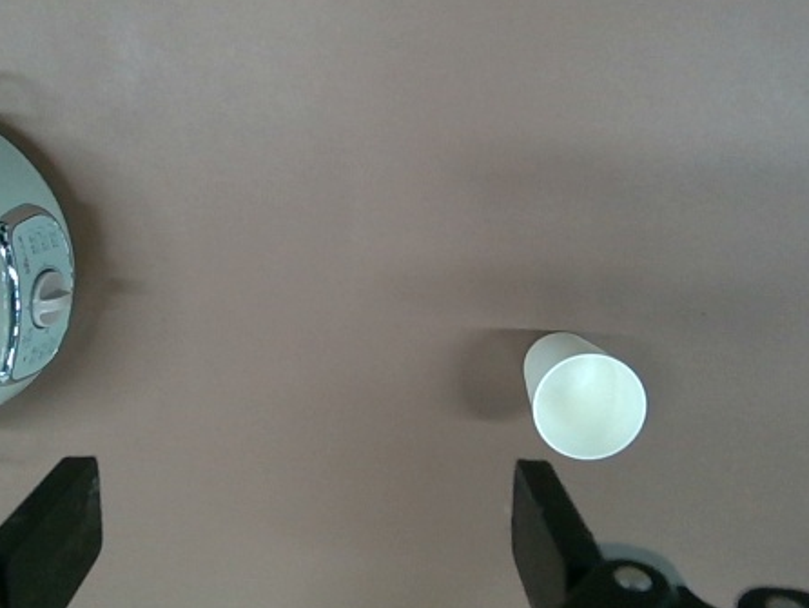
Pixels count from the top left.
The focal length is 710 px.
Q: Please work out how wide the white cup is. A rough figure will do. Don't use digits.
A: Nine centimetres
Q: Estimate the distance from the camera to the white cup. A rough figure will do. Don't use digits.
A: Forty-eight centimetres
